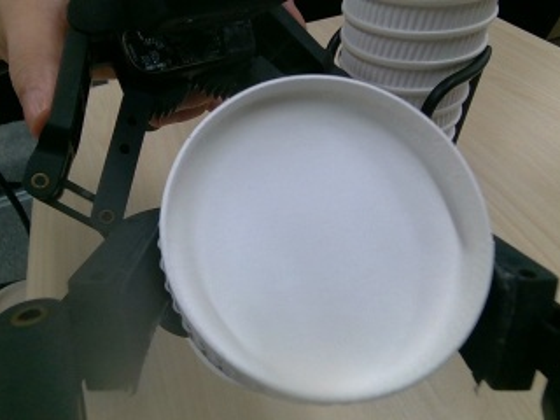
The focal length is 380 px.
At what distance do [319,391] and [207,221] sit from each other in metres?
0.040

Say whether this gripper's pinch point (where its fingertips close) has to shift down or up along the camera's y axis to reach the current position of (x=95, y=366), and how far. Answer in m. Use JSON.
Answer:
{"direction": "down", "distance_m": 0.022}

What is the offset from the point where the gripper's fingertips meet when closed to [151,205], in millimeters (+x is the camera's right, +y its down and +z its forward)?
(-112, -12, 207)

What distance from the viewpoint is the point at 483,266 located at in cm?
8.1

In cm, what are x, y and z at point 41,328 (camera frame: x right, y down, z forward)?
(-4.0, 2.0, 6.1)

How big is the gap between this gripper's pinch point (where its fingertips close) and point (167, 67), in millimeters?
71

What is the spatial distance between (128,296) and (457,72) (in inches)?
7.58

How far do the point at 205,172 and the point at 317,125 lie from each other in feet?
0.091

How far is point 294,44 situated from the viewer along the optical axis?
0.153 metres

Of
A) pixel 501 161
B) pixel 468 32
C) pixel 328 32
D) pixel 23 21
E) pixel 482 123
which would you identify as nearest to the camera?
pixel 23 21

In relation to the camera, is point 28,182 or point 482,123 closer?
point 28,182

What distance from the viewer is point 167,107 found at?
0.449 feet

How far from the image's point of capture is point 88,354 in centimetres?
7.1

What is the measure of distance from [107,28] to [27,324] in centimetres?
9.9

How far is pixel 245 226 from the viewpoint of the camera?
80mm

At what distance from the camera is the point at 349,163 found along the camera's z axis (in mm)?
87

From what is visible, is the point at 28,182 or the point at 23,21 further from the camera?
the point at 23,21

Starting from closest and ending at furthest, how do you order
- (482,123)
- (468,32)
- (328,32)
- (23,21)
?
(23,21) → (468,32) → (482,123) → (328,32)

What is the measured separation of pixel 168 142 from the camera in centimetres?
37.7

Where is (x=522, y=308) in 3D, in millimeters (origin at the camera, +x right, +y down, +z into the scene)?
(48, 19, 77)

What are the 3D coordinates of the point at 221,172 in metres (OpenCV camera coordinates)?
(-0.013, -0.008, 0.082)

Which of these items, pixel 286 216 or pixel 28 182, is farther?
pixel 28 182

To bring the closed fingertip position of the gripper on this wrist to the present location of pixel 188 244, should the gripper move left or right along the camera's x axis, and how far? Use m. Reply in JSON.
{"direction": "left", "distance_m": 0.021}

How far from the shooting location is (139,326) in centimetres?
7.6

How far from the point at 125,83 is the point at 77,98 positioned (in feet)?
0.059

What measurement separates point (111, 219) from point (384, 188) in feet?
0.284

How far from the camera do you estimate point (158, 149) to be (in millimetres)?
370
